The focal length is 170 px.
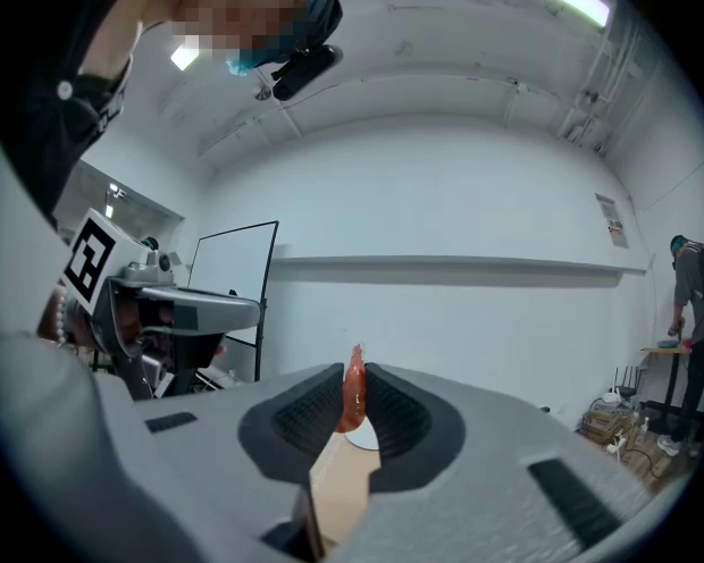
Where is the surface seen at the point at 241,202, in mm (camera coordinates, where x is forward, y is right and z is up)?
(1725, -1317, 939)

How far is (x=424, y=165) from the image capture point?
3.637 ft

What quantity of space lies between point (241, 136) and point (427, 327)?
3.154 m

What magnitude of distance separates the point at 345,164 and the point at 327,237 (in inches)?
29.34

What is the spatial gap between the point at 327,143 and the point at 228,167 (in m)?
2.006

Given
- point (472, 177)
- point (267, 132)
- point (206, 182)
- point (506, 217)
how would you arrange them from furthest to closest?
point (206, 182) > point (267, 132) > point (472, 177) > point (506, 217)

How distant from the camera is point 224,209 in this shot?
1844 millimetres

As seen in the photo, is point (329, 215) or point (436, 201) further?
point (329, 215)

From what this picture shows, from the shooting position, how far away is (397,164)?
1.178 meters

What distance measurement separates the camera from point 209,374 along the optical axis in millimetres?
1454

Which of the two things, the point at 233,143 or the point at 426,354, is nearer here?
the point at 426,354

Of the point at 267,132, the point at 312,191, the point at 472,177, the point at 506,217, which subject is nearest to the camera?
the point at 506,217

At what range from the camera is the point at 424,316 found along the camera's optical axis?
3.386ft

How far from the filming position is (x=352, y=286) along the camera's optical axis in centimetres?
122.3

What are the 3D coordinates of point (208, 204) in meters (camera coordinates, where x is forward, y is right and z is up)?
(2.089, -2.255, 1.204)

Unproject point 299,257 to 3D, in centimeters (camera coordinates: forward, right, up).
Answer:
(124.6, -39.6, 18.3)

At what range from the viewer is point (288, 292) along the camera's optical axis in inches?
54.45

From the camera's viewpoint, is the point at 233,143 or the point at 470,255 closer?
the point at 470,255

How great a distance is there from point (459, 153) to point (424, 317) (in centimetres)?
130.6

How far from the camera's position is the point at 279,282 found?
143.8 centimetres

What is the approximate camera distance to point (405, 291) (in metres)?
1.102

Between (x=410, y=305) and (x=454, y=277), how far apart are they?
1.144 feet

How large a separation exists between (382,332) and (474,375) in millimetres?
658
